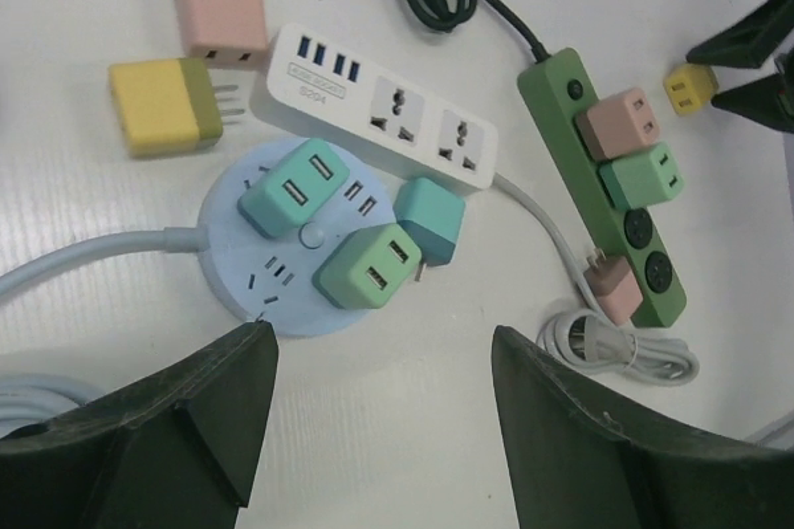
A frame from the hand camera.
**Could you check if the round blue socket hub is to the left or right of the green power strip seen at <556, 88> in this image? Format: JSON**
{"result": "left"}

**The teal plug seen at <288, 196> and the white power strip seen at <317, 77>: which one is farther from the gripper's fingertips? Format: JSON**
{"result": "white power strip"}

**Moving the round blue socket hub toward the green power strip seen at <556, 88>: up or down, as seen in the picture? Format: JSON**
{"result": "up"}

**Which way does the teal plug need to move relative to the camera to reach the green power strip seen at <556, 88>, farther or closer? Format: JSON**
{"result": "farther"}

